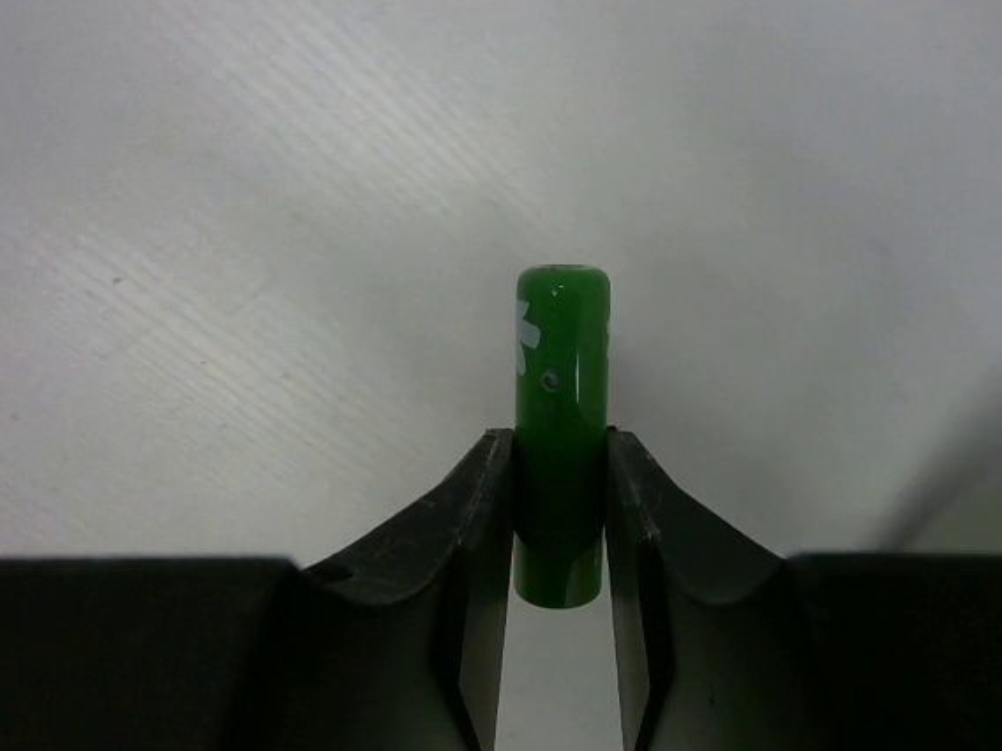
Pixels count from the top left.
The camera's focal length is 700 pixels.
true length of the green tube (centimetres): 6.7
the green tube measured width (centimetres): 1.7
